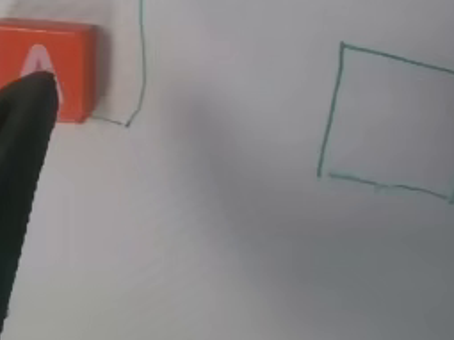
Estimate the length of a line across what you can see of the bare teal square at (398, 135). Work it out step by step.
Actual size ≈ 4.4 cm
Endpoints: (388, 187), (413, 61)
Apparent size = √((413 − 388)² + (187 − 61)²) = 128 px
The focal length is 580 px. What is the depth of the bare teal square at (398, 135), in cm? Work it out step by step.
Distance from the camera = focal length × actual size ÷ apparent size = 580 × 4.4 ÷ 128 = 19.9 cm
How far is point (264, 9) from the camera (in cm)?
18.3
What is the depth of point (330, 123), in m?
0.193
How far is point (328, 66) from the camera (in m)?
0.188
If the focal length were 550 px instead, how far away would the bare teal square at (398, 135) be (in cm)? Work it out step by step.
Distance from the camera = focal length × actual size ÷ apparent size = 550 × 4.4 ÷ 128 = 18.9 cm
